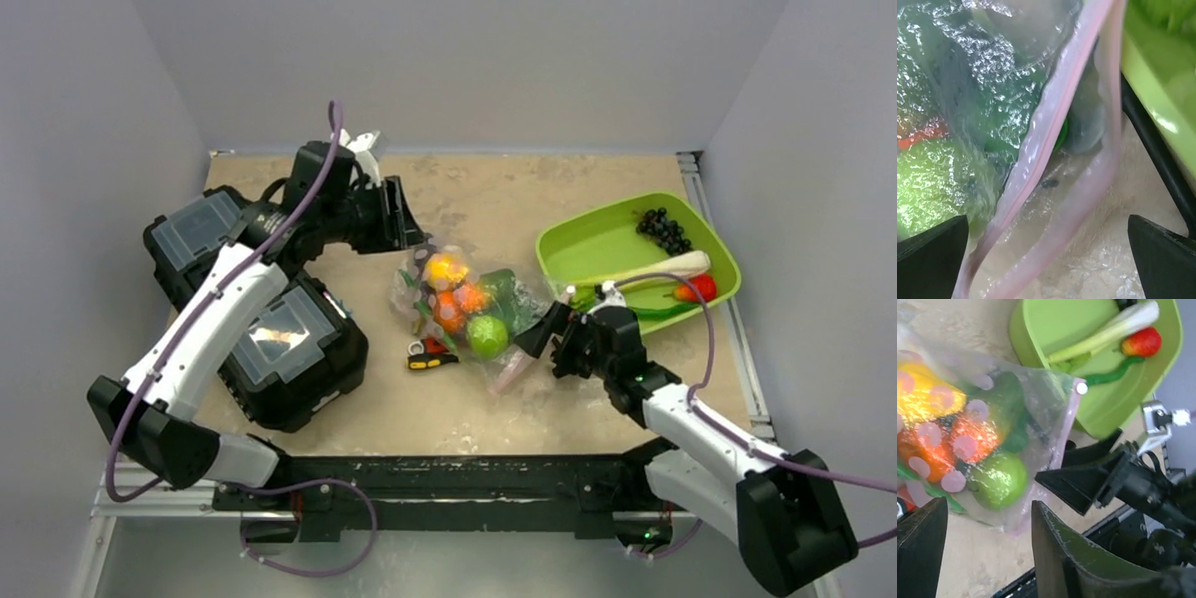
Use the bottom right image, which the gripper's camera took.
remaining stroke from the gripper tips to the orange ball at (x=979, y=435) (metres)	0.158
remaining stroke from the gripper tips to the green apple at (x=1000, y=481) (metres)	0.142
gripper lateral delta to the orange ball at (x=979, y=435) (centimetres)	left by 2.0
